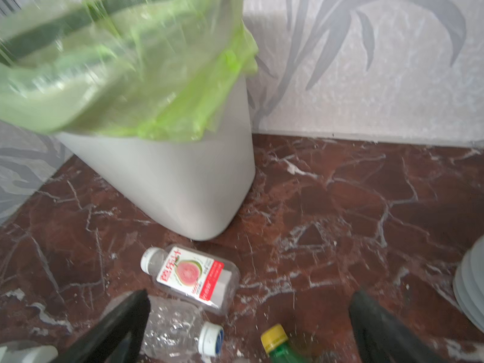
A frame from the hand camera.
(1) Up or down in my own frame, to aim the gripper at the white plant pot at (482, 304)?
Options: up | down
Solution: down
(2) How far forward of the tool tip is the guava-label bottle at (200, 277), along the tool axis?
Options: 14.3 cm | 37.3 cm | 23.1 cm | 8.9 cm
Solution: 14.3 cm
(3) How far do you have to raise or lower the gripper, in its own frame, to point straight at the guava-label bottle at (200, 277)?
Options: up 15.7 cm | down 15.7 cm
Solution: down 15.7 cm
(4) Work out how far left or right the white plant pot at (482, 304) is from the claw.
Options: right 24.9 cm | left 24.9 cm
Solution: right 24.9 cm
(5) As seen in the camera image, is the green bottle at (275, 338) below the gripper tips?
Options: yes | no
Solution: yes
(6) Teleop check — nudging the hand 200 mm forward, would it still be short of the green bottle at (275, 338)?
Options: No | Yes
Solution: No
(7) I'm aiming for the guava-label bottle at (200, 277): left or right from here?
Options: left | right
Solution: left
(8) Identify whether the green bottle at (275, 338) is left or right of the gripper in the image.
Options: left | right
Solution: right
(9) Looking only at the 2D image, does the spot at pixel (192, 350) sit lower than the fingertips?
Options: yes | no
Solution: yes
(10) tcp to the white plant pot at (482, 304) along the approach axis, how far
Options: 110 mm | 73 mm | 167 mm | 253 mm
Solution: 73 mm
